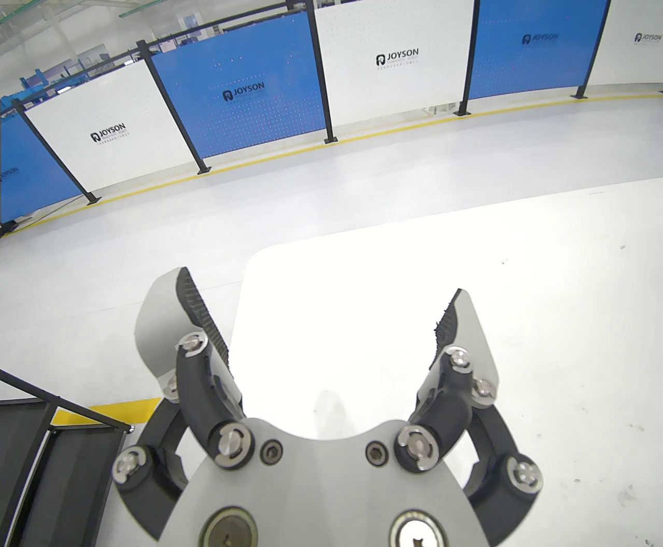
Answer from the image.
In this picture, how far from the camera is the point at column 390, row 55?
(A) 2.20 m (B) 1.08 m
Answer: (A)
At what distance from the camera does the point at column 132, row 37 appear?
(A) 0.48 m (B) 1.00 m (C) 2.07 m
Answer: (C)
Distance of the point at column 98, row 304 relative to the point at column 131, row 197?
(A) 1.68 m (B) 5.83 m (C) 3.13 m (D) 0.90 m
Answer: (A)
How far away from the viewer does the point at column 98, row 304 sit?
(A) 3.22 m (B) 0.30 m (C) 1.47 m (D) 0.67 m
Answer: (C)
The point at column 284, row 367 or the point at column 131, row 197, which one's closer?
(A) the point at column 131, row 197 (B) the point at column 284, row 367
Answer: (B)
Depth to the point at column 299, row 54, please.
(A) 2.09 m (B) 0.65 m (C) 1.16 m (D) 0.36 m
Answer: (A)
